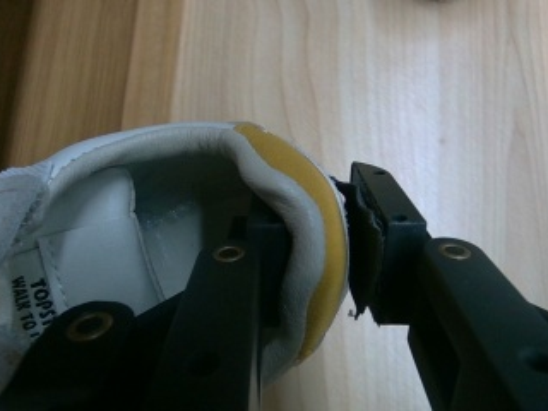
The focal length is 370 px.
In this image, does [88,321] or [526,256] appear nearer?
[88,321]

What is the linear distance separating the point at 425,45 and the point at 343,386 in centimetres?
17.4

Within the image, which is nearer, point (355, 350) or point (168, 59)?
point (355, 350)

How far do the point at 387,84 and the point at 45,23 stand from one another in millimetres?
186

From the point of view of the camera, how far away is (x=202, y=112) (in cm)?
19.1

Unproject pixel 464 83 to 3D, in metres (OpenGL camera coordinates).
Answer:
(0.099, 0.063, -0.185)

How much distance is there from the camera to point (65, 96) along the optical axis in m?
0.196

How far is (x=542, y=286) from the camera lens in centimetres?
16.4

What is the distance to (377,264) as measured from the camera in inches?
3.25

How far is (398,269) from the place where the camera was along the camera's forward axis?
0.082 m

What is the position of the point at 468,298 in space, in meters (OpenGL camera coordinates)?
(0.034, -0.016, -0.062)

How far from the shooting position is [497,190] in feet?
0.570

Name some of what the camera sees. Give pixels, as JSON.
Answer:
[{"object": "white shoe", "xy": [148, 223]}]

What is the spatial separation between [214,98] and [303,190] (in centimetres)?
12.3

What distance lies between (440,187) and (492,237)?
3.3cm

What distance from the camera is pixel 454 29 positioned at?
7.51 inches

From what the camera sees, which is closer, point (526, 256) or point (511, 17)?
point (526, 256)

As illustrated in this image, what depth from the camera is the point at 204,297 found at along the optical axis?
6.6 centimetres
